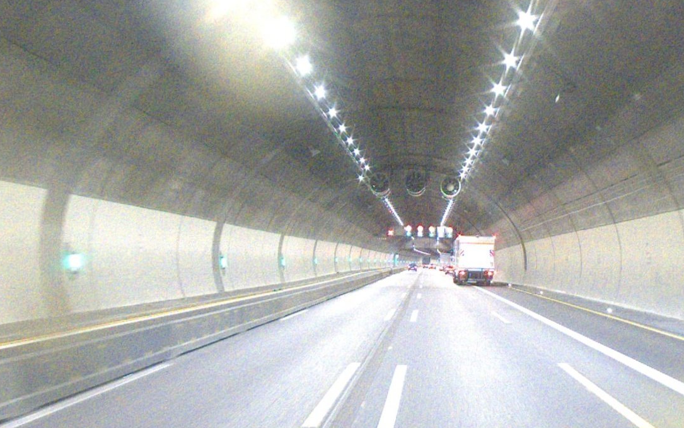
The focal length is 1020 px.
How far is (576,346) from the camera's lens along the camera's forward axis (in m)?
18.9

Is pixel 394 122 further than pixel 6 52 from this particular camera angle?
Yes

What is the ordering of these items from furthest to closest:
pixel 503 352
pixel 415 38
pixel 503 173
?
pixel 503 173 → pixel 415 38 → pixel 503 352

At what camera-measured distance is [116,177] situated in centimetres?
3022

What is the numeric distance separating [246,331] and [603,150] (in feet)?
52.2

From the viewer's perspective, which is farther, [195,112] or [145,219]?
[145,219]

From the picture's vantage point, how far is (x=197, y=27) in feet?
84.1

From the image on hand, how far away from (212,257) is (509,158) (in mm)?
15208

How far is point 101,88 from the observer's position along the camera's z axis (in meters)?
24.9

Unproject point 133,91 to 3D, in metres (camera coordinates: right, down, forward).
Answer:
(-5.26, -2.95, 26.82)

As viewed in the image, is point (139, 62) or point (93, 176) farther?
point (93, 176)

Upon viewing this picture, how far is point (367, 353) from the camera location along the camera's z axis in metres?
17.2

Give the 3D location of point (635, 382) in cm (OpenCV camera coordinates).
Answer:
(387, 212, 1307)

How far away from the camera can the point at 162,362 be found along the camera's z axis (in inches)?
613

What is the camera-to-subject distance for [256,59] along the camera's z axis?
30.8 metres

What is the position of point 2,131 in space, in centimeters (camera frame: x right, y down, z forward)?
(-696, -160, 2202)

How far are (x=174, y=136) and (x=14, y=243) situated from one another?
9.18 meters

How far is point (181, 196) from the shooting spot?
37.9 meters

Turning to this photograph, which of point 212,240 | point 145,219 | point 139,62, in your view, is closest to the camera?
point 139,62

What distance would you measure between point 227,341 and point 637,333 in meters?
9.33

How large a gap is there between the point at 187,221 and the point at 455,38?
1429 cm

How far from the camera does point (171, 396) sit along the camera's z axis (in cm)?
1166

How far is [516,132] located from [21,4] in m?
27.2
